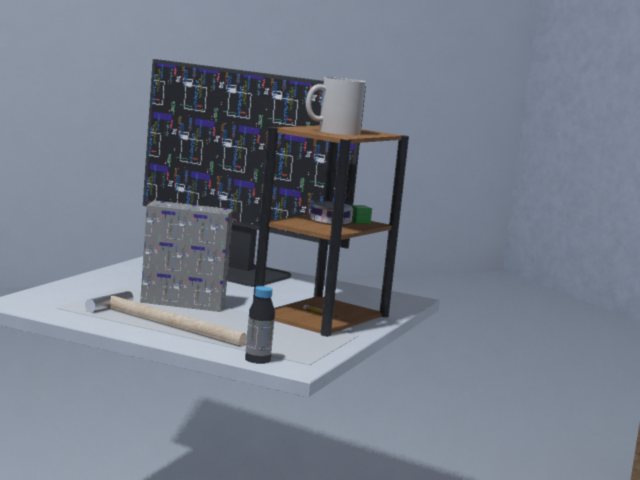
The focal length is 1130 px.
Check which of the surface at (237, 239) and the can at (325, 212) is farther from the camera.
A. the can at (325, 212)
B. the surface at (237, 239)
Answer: B. the surface at (237, 239)
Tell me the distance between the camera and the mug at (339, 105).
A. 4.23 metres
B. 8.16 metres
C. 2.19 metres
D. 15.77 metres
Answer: C. 2.19 metres
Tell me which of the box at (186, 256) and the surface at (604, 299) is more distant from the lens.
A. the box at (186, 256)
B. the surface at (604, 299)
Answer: B. the surface at (604, 299)
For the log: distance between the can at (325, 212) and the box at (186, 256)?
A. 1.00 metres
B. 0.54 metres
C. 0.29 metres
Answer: C. 0.29 metres
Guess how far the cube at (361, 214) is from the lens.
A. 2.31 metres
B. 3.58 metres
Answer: A. 2.31 metres
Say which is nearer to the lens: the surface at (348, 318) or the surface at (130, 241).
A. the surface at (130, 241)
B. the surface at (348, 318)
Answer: B. the surface at (348, 318)
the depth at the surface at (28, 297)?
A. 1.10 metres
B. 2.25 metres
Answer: B. 2.25 metres
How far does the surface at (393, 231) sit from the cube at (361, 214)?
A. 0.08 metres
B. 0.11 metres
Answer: A. 0.08 metres
